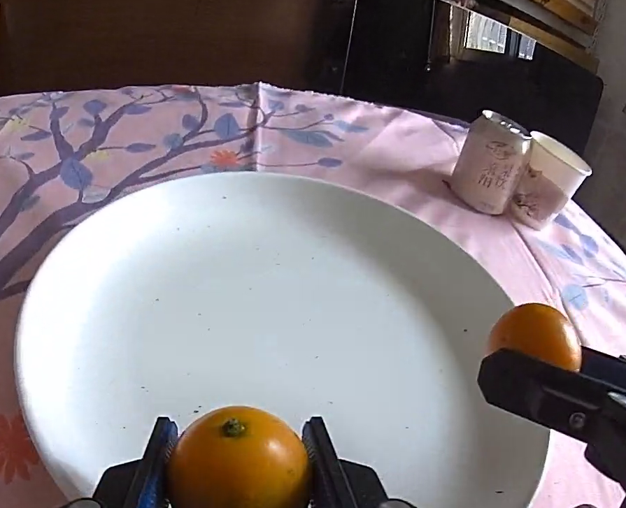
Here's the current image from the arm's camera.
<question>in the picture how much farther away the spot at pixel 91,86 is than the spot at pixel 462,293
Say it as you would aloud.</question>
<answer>six hundred thirty-six millimetres</answer>
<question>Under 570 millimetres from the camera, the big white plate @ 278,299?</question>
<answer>yep</answer>
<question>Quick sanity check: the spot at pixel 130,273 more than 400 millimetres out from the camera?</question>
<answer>nope</answer>
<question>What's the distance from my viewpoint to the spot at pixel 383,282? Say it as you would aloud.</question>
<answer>two hundred sixty-six millimetres</answer>
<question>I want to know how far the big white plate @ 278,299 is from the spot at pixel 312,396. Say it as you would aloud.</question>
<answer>sixty-three millimetres</answer>
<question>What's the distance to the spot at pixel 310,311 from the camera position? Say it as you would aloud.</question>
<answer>two hundred thirty-three millimetres</answer>
